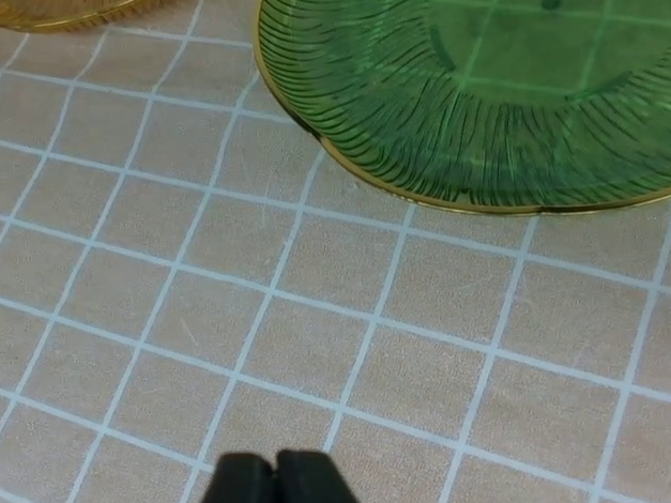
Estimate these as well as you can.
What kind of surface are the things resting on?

A beige surface with a pale blue grid

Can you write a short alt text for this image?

Green ribbed dish with a gold-colored rim on a grid-patterned surface, seen from above a dark gripper.

Say the depth of pixel <119, 150>.

46.0 centimeters from the camera.

What's the depth of the brown tablecloth seen at <49, 320> in this frame?

Somewhere near 43.0 centimeters.

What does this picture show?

A green translucent ribbed dish with a gold-colored rim sits on a beige surface with a pale grid pattern, with the edge of an amber dish at the top left and dark gripper tips at the bottom.

Tell me the distance from the viewpoint to pixel <246, 378>.

Maybe 39.3 centimeters.

Length of the straight line joining pixel <357, 1> and the brown tablecloth seen at <49, 320>?

Looks like 20.5 centimeters.

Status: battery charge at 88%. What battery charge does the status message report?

The battery charge is reported as 88%.

